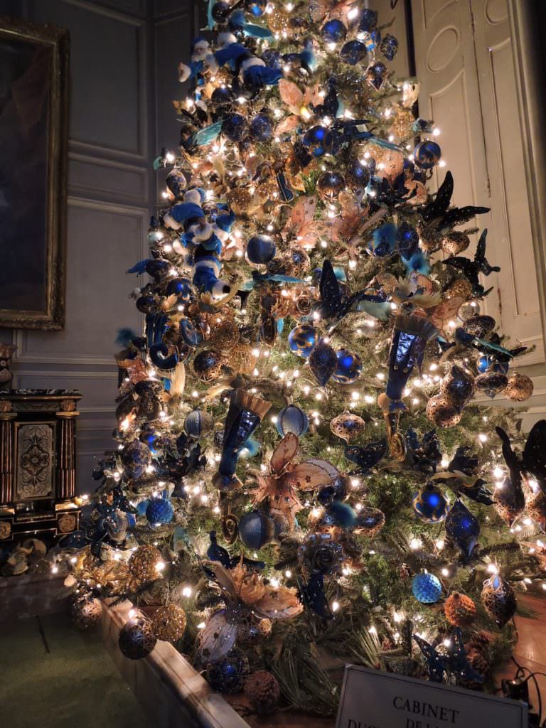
- Say the depth of the glittered ornament near [462, 527].
- The depth is 3.9 feet.
- What's the overall length of the glittered ornament near [462, 527]?
- About 0.4 feet, I think.
- I need the width of the iridescent sphere ornament near [136, 638].
- Approximately 0.3 feet.
- What's the spatial distance between the glittered ornament near [462, 527] and the iridescent sphere ornament near [136, 638]?
- approx 2.4 feet
